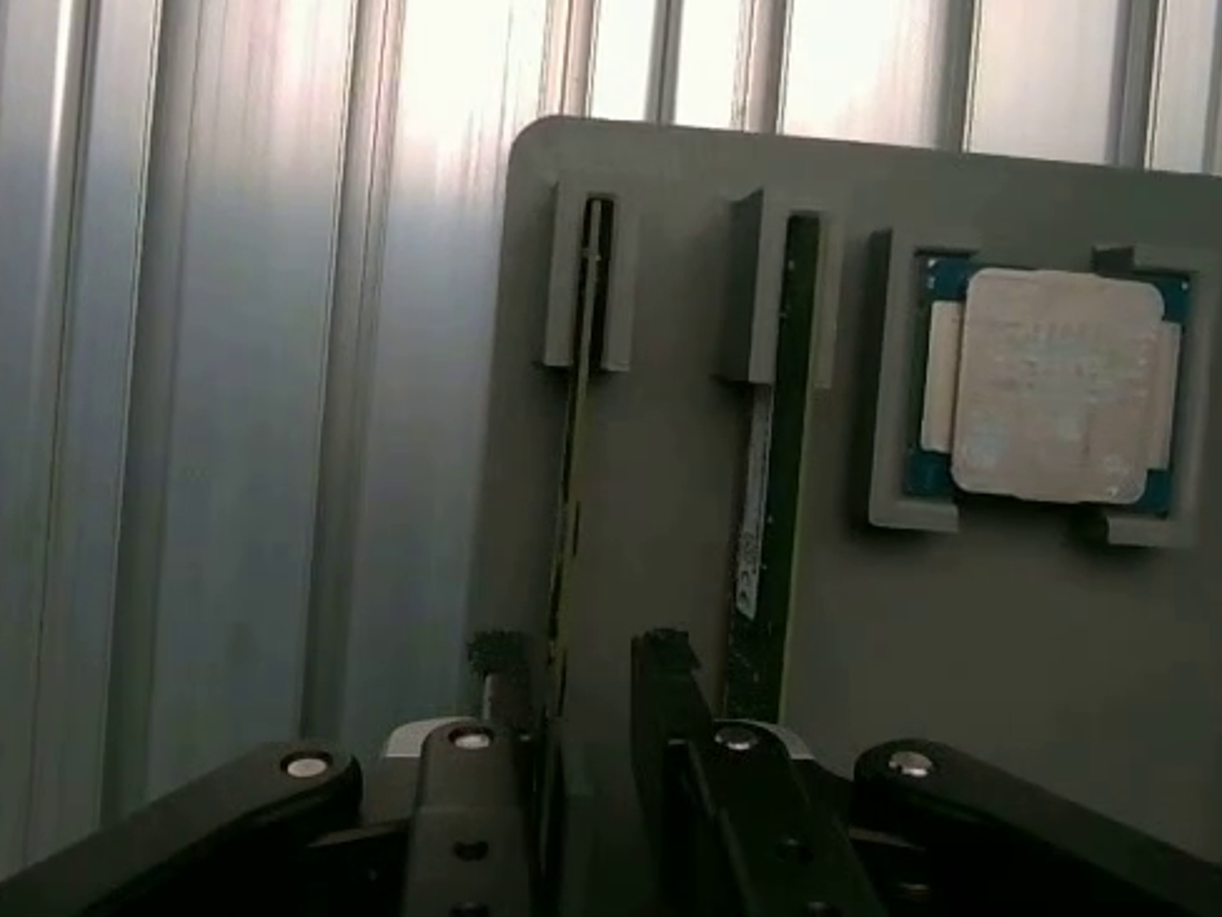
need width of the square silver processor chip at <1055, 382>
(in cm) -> roughly 4 centimeters
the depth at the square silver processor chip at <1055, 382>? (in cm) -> roughly 18 centimeters
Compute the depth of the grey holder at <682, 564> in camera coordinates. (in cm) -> roughly 20 centimeters
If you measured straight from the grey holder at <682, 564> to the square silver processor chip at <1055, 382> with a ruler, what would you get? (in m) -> roughly 0.08 meters
